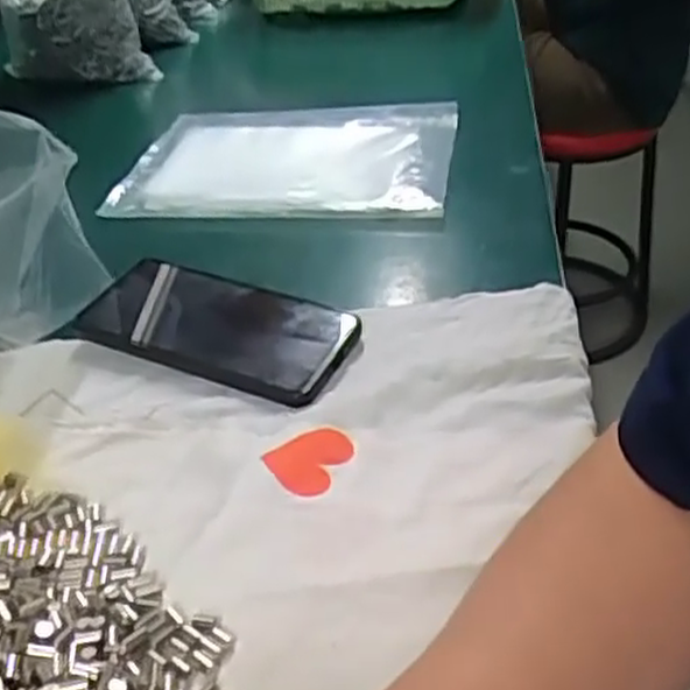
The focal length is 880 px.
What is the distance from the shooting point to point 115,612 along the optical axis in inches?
14.83

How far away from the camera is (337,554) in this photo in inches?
15.65

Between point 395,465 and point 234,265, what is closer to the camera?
point 395,465

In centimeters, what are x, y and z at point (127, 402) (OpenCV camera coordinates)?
(-12.0, 3.2, 49.6)

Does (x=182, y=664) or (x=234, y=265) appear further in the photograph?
(x=234, y=265)

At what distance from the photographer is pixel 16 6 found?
2.825 feet

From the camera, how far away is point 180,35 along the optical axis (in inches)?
40.22

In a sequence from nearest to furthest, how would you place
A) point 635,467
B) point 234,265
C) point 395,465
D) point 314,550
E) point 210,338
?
point 635,467, point 314,550, point 395,465, point 210,338, point 234,265

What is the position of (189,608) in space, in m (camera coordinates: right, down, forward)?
(-0.066, 0.112, 0.378)

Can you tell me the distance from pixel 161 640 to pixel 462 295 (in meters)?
0.28

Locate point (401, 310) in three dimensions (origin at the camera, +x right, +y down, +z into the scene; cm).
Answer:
(3.5, -2.1, 54.7)

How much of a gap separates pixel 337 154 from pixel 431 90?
0.36 metres

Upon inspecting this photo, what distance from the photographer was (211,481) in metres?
0.44

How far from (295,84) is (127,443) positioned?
0.72m

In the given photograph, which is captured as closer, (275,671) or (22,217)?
(275,671)

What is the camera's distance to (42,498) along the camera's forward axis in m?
0.44

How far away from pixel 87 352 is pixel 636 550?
13.90 inches

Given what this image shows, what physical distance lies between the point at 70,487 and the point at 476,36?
736 millimetres

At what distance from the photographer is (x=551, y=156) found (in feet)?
4.70

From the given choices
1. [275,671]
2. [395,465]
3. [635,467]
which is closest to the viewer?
[635,467]

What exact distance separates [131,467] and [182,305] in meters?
0.12

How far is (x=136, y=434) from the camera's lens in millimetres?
470

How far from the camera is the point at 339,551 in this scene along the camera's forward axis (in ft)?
1.31
